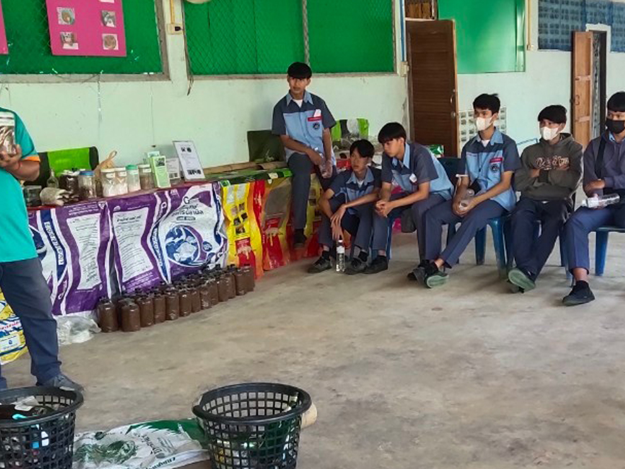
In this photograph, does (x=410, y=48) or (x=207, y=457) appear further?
(x=410, y=48)

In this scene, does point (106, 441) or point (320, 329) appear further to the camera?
point (320, 329)

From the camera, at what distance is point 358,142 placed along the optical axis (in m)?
6.25

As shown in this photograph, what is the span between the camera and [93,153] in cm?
559

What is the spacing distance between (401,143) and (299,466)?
3477 mm

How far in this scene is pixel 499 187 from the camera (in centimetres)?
578

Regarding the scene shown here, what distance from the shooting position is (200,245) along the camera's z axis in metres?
5.80

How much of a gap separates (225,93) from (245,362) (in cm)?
289

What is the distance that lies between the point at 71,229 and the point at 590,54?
31.1ft

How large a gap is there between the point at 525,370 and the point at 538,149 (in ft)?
7.16

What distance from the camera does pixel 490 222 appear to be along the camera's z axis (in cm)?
603

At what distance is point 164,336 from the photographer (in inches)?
189

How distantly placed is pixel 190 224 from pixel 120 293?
0.76 m

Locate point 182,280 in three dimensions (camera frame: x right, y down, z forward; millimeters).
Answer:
(-812, 293, 5559)

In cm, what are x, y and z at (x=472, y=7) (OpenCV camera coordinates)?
(175, -246, 968)

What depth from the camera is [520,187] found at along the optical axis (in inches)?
223

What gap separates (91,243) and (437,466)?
2792 millimetres

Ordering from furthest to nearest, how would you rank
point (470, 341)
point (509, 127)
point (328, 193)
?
point (509, 127)
point (328, 193)
point (470, 341)

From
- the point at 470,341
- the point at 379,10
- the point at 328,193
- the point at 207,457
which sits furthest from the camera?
the point at 379,10

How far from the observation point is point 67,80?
5475 mm

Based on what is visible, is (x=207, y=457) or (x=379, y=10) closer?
(x=207, y=457)

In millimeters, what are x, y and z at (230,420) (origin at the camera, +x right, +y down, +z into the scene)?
(-256, 580, 2735)

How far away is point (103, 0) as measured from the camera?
224 inches
